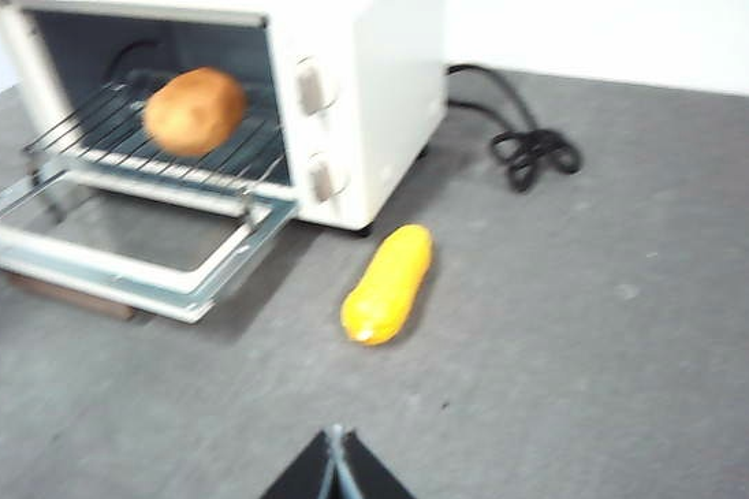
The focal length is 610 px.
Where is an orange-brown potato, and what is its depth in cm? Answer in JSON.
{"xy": [194, 110], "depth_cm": 49.7}
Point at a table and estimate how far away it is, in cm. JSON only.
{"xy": [604, 382], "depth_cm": 42.6}
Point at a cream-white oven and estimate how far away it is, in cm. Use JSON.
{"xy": [377, 81], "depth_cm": 47.2}
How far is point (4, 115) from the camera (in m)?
0.822
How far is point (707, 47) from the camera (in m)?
0.655
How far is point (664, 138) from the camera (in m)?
0.628
